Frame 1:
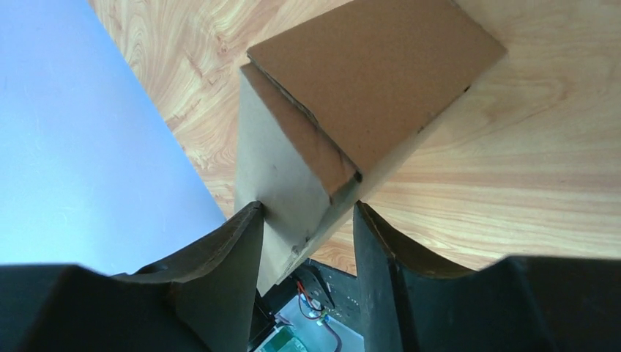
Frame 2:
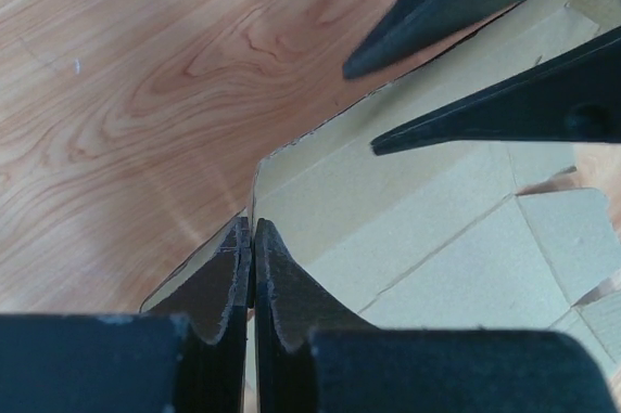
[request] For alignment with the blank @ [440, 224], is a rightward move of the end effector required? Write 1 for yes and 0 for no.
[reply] 1
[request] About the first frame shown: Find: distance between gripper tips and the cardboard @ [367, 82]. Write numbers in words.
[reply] seven centimetres
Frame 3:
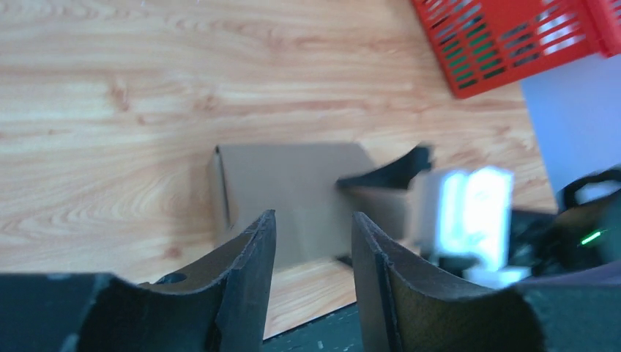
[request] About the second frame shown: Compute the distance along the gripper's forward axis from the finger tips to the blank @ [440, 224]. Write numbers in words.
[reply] eight centimetres
